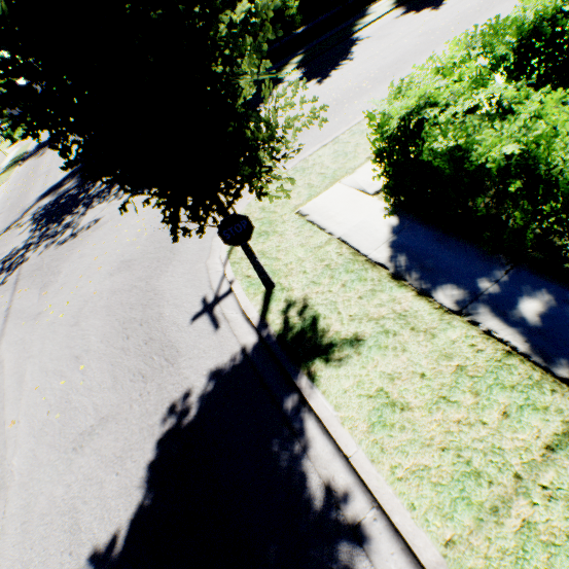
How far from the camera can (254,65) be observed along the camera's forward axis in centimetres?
232

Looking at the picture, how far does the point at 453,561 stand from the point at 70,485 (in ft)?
16.1

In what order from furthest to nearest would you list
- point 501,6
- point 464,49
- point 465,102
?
point 501,6, point 464,49, point 465,102

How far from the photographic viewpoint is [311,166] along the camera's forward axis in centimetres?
829

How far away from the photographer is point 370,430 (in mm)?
3520

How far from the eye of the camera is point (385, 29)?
49.0 feet

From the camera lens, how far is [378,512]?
3117 mm

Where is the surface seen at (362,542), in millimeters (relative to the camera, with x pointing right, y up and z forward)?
(731, -2386, 3018)

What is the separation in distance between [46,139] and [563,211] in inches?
1900

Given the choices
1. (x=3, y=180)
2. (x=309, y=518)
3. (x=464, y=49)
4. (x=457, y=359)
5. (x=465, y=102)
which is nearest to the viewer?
(x=309, y=518)

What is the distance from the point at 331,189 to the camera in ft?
23.5

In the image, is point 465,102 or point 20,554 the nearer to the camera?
point 465,102

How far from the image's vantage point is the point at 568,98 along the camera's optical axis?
3.37m

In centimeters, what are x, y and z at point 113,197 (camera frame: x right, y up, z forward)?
(-668, 345, 1337)

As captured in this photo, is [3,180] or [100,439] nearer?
[100,439]

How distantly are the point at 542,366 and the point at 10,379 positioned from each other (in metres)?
9.39

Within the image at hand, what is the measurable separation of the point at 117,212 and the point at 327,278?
9.59 meters

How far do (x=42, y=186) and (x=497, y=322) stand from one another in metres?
24.4

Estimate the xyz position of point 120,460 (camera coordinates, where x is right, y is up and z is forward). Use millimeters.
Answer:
(-2267, -2455, 4748)

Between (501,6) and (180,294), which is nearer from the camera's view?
(180,294)

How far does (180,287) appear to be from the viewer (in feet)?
23.2

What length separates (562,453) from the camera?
8.98 ft

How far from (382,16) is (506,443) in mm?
20909
